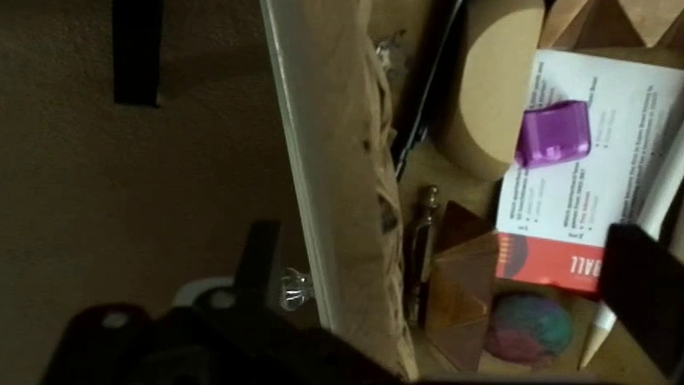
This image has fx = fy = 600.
| nearer item, the spot at (112, 99) vs the spot at (436, 313) | The spot at (436, 313). |
| sensor-to-card at (631, 136) distance | 23.9cm. |
| real distance the card at (631, 136) to the spot at (436, 313) | 10.4cm. |
| camera depth of the spot at (12, 267) | 117.9cm. |
| the spot at (328, 342) z-depth | 9.6cm. |
| the spot at (169, 92) depth from viewpoint | 110.0cm. |
| proximity winner the spot at (520, 237) vs the spot at (179, 23) | The spot at (520, 237). |
| the spot at (169, 92) distance from the spot at (520, 237) | 96.2cm. |
